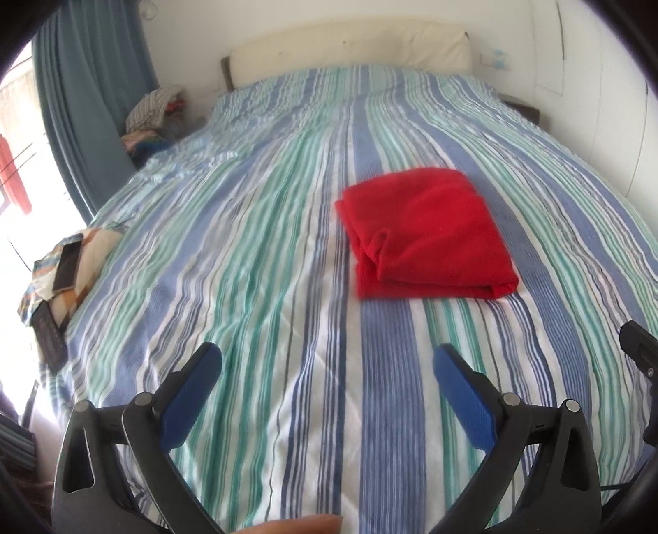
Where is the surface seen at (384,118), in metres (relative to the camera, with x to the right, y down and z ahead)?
(0.202, -0.520, 0.737)

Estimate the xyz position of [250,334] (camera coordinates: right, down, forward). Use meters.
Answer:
(-0.078, 0.067, 0.250)

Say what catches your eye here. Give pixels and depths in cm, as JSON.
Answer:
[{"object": "bedspread", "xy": [255, 255], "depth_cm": 33.3}, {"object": "folded red garment", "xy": [426, 234], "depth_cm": 27.2}]

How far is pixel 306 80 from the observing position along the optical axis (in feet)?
3.841

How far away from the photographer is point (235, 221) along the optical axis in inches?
15.63

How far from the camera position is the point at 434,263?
248 millimetres

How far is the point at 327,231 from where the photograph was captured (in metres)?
0.345

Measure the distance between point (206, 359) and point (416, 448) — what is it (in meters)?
0.171

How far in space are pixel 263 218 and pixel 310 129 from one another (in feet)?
1.650

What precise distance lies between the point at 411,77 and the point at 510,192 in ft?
3.921

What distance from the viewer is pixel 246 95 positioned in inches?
49.31

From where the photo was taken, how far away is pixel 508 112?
2.365ft

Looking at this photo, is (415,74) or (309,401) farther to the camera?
(415,74)

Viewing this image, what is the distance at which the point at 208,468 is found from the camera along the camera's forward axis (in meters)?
0.153

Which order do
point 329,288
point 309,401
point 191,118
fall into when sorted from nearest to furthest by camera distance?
point 309,401 → point 329,288 → point 191,118

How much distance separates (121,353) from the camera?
0.811 ft

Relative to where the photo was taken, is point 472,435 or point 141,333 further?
point 141,333

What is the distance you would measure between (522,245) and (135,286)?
0.597 metres
